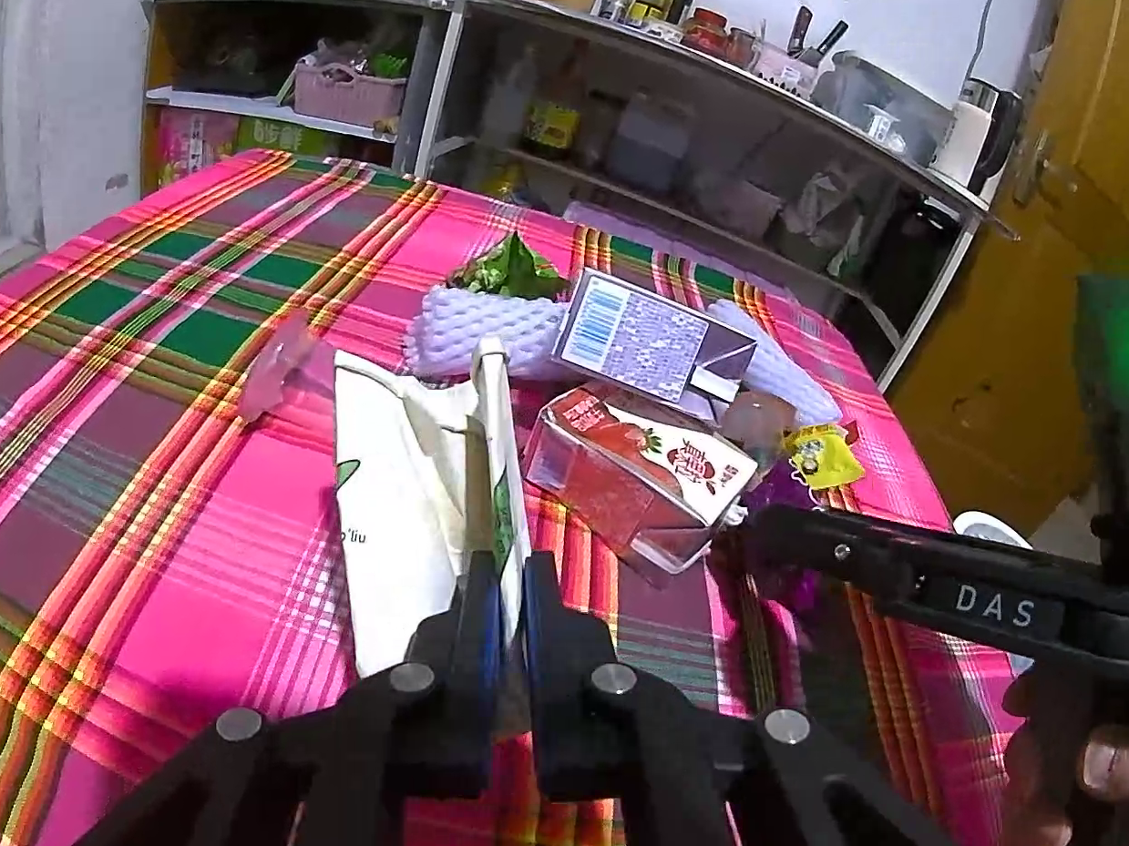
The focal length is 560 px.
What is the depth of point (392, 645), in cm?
13.0
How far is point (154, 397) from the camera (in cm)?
19.0
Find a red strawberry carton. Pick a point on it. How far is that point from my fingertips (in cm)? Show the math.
Where the fingertips would meet: pixel (515, 566), depth: about 13.1 cm
Red strawberry carton: pixel (651, 481), depth: about 17.7 cm
Forward = object depth - fingertip depth = 17.7 - 13.1 = 4.6 cm
Right of the fingertips: about 4.4 cm
Down from the fingertips: about -1.5 cm
Straight-line distance = sqrt(forward^2 + right^2 + down^2) = sqrt(4.6^2 + 4.4^2 + (-1.5)^2) = 6.5 cm
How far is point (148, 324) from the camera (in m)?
0.220
